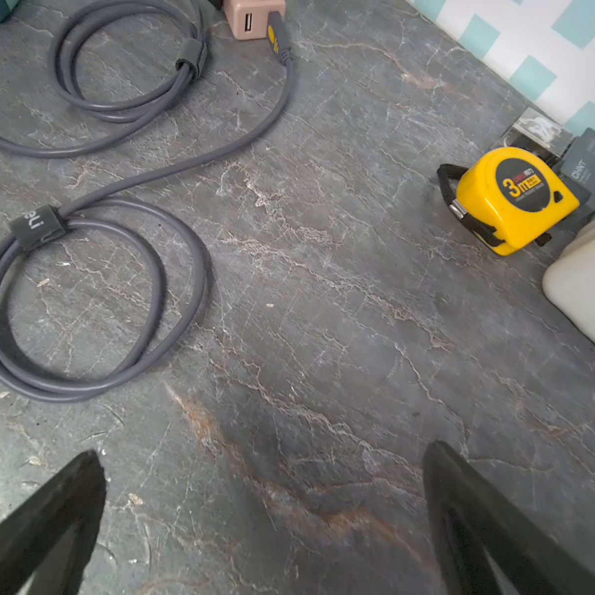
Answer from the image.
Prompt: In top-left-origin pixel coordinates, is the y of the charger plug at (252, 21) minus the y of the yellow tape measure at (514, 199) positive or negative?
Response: negative

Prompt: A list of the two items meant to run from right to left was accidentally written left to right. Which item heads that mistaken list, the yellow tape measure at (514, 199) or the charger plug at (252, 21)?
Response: the charger plug

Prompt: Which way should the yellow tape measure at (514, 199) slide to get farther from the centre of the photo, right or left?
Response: right

